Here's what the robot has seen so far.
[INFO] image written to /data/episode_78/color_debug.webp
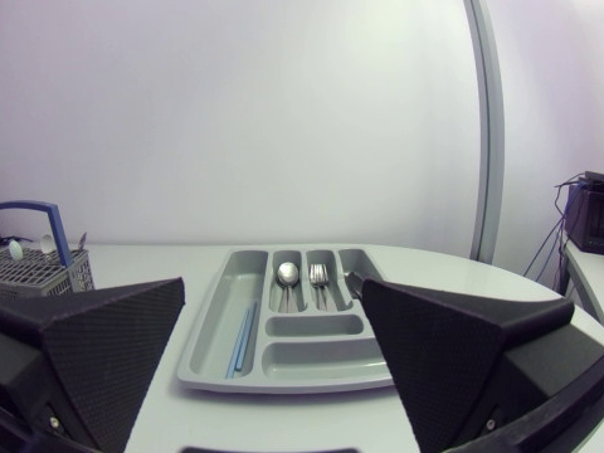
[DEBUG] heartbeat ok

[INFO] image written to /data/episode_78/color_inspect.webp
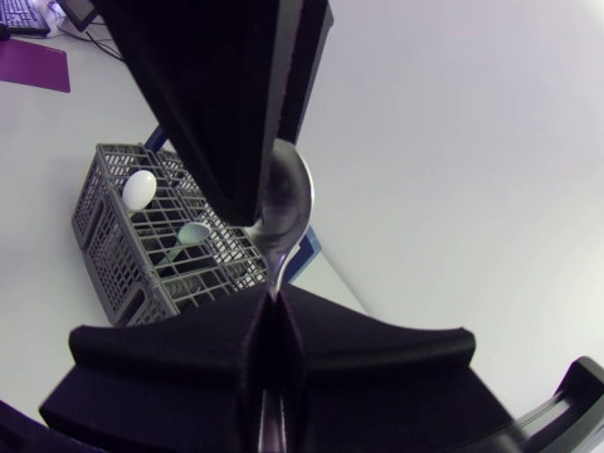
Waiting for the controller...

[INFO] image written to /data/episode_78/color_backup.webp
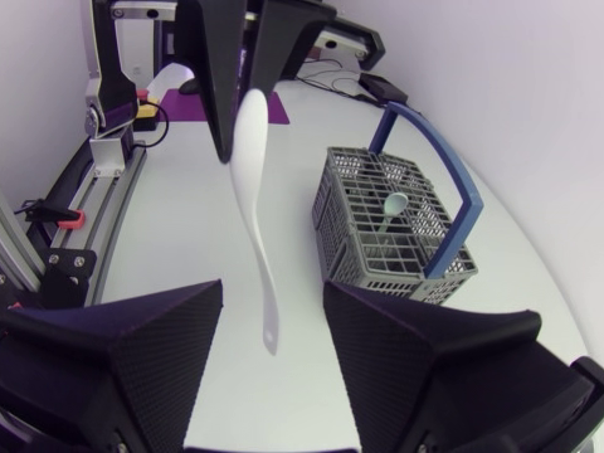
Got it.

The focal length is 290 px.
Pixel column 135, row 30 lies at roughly 186.0 cm from the camera.
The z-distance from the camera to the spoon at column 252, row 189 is 9.9 cm.
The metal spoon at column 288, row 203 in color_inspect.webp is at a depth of 9.3 cm.
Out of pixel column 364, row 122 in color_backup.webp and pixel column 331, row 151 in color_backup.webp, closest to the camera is pixel column 331, row 151 in color_backup.webp.
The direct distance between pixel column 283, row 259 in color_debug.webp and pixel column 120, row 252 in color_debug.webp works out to 48.5 cm.
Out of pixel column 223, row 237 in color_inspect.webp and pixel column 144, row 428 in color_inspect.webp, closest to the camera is pixel column 144, row 428 in color_inspect.webp.
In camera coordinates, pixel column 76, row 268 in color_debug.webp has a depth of 30.9 cm.
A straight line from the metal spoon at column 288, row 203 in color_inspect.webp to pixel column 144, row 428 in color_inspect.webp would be 7.6 cm long.
